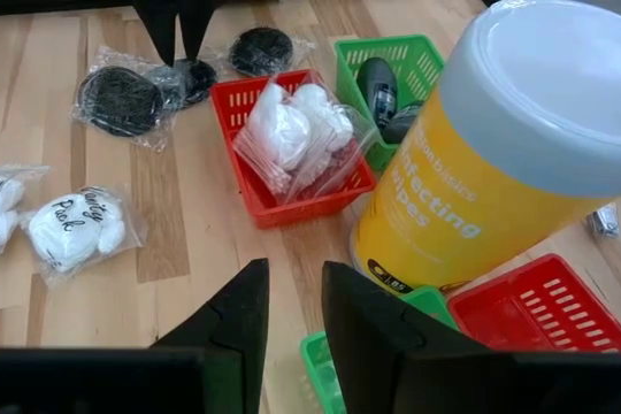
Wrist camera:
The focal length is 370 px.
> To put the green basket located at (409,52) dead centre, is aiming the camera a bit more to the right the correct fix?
yes
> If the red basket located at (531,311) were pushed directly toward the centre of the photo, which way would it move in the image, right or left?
left
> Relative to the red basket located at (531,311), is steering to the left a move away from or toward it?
away from
